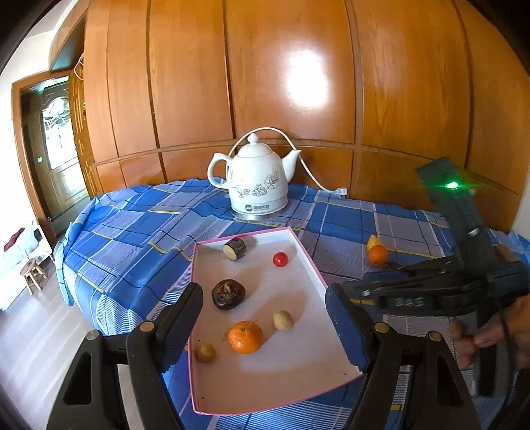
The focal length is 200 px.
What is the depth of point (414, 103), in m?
0.354
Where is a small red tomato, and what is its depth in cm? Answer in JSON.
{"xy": [280, 259], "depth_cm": 33.3}
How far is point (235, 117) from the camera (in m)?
0.576
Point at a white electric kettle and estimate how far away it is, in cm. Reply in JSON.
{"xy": [258, 176], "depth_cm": 43.8}
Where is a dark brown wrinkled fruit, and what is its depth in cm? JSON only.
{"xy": [229, 293], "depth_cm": 27.1}
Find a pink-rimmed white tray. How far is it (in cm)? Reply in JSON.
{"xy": [300, 363], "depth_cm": 19.9}
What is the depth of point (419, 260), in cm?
32.7
